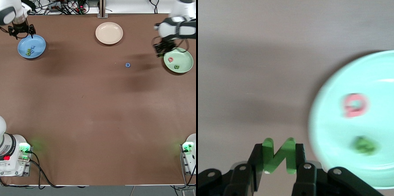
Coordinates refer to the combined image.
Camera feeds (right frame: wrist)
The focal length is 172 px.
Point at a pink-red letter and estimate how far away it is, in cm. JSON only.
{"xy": [355, 105], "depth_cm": 23.8}
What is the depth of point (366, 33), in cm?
22.1
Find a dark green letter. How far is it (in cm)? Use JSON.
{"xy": [364, 145], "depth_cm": 25.0}
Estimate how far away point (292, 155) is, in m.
0.14
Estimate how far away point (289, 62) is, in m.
0.24
